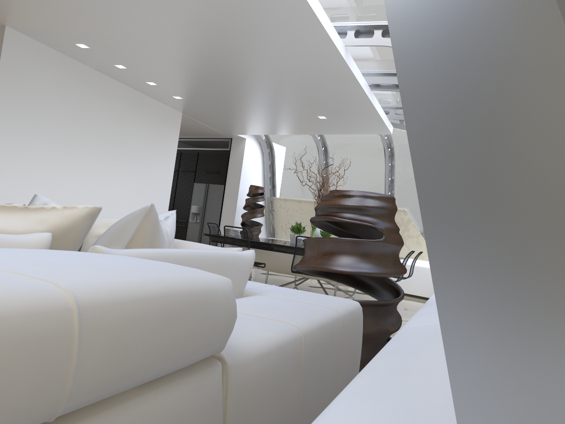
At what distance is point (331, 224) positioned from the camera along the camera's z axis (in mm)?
3141

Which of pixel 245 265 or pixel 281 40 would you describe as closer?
pixel 245 265

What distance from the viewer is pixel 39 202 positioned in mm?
2169

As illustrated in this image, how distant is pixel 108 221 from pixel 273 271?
17.5 ft

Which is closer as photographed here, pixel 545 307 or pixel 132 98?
pixel 545 307

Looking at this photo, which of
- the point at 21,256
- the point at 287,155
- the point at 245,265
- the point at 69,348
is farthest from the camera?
the point at 287,155

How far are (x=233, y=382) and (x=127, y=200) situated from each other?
7559mm

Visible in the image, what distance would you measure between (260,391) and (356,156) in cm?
964

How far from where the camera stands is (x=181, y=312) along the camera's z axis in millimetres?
792

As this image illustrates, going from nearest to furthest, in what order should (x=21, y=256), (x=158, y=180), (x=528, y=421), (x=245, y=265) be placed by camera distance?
(x=528, y=421) → (x=21, y=256) → (x=245, y=265) → (x=158, y=180)

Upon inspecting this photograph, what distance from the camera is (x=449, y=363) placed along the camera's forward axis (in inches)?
15.9

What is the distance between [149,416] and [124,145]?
770cm

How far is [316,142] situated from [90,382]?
33.2 ft

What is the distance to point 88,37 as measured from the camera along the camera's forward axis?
5.81 m

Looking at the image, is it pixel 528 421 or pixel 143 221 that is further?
pixel 143 221

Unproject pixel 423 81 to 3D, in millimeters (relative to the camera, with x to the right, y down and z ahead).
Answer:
(124, -114, 429)

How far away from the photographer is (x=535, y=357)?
15.0 inches

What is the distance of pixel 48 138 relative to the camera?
21.4 feet

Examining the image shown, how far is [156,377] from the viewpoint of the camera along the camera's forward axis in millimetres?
780

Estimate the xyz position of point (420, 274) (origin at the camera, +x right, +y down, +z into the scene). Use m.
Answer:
(2.66, 1.20, 9.45)

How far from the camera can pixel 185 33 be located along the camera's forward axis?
5.25 m

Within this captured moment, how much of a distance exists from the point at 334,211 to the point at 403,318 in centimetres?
422

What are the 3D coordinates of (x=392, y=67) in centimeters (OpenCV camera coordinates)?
(144, -189, 639)
